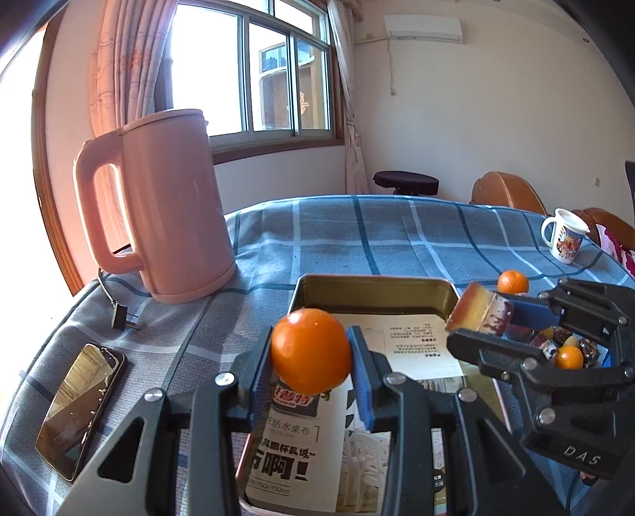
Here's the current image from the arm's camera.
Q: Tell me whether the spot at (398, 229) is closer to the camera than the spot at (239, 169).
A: yes
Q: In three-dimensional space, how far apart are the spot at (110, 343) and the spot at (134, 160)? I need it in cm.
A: 20.5 cm
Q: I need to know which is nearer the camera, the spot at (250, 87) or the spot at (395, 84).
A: the spot at (250, 87)
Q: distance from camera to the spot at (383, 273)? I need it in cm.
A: 30.6 cm
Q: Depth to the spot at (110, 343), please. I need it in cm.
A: 19.8 cm
